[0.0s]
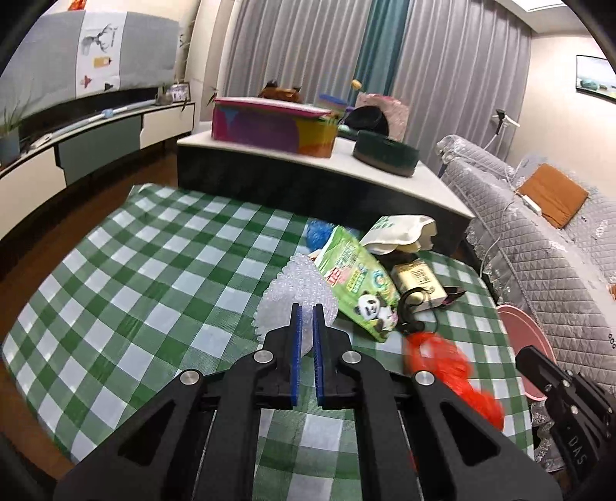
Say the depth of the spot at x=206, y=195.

0.418 m

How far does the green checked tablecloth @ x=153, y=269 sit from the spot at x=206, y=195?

0.211 m

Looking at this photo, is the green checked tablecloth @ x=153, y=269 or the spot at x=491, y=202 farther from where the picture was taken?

the spot at x=491, y=202

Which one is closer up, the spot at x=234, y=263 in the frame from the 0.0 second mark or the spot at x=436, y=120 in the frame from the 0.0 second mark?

the spot at x=234, y=263 in the frame from the 0.0 second mark

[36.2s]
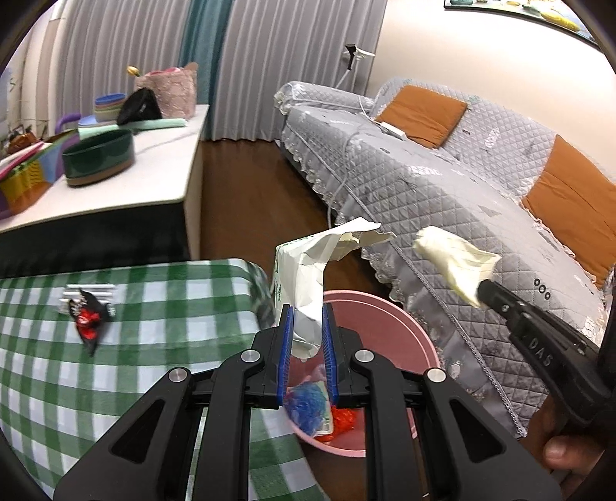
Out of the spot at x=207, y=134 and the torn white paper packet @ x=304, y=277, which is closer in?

the torn white paper packet @ x=304, y=277

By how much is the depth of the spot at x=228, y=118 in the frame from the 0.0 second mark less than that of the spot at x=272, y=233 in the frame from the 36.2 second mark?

0.560 m

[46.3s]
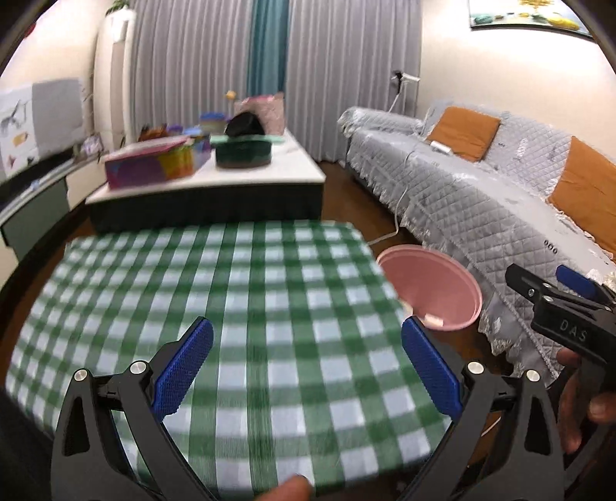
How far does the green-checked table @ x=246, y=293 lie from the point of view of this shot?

0.337 m

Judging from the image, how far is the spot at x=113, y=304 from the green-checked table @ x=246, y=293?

0.231 m

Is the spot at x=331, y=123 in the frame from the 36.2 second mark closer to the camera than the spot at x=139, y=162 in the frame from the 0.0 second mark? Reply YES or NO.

YES

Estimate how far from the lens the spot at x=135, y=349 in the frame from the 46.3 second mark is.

0.227 m

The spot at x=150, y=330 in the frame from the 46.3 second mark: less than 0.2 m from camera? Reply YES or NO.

NO

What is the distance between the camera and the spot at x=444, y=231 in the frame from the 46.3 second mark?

0.779 m

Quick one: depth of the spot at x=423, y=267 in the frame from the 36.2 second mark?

0.553 m

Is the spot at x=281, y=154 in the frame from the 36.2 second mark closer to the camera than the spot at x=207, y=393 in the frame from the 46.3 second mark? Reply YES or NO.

NO

